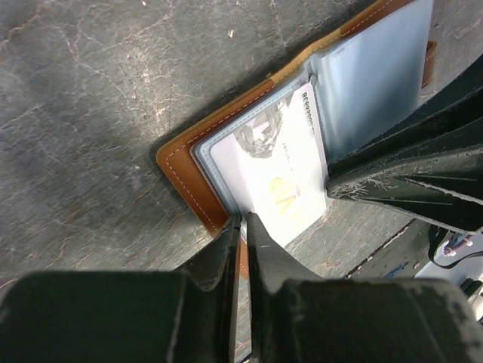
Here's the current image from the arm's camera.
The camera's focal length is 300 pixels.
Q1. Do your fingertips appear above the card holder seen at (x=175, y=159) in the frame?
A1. No

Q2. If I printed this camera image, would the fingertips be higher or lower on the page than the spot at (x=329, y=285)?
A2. Higher

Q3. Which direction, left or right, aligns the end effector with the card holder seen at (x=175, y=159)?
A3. Left

